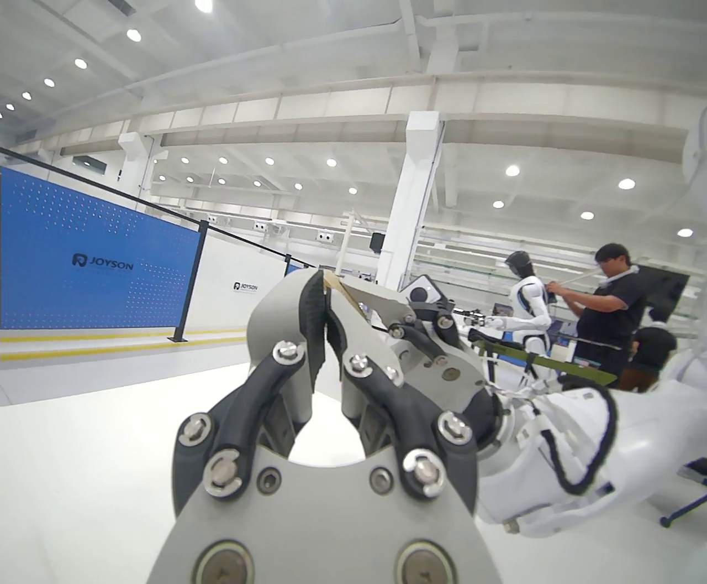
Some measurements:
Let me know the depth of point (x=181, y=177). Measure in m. about 8.745 meters
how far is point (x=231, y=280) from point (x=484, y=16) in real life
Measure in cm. about 617.6 centimeters
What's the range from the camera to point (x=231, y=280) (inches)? about 115.6 inches
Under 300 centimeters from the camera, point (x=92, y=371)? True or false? true
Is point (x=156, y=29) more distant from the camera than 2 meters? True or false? true
